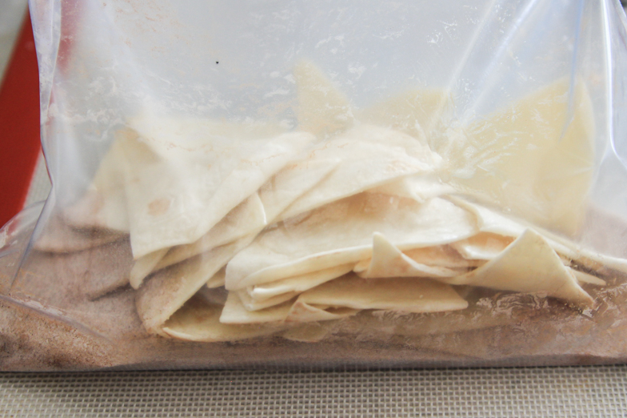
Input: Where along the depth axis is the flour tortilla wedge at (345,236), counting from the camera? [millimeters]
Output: The flour tortilla wedge at (345,236) sits about 248 mm away.
